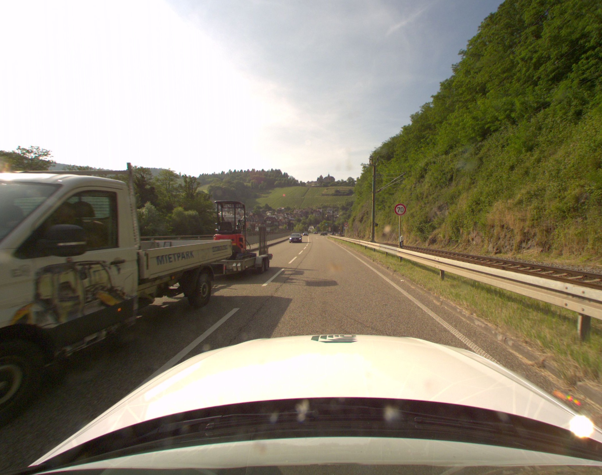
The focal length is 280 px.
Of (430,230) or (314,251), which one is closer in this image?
(314,251)

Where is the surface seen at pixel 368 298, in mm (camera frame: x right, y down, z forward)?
(1572, 1363, 6164)

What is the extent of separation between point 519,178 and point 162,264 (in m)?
22.2

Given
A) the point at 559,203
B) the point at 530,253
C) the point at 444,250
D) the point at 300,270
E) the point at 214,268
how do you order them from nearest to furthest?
the point at 214,268
the point at 300,270
the point at 559,203
the point at 530,253
the point at 444,250

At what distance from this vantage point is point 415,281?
724cm

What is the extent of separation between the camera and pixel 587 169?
1175cm

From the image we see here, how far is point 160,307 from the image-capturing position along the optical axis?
4.61 m

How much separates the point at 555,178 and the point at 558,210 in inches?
98.1

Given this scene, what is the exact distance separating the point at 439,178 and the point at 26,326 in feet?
119

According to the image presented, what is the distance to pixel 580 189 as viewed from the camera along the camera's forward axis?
1232cm

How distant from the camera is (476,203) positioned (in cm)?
2105

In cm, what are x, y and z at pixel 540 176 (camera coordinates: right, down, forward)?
(1491, -371, 1548)

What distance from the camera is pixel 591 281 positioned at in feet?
25.3

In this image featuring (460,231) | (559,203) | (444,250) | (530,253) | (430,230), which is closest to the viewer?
(559,203)

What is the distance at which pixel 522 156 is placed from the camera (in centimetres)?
1864

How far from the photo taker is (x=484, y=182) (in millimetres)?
21674

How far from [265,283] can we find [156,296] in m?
4.28

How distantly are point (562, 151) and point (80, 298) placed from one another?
22.6 m

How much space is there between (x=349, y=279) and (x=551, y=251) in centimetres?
1302

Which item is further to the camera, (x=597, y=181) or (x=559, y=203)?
(x=559, y=203)

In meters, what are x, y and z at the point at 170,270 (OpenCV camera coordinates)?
(-2.13, 0.53, 4.86)

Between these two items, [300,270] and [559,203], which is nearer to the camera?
[300,270]

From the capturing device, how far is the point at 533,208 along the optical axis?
14895 mm
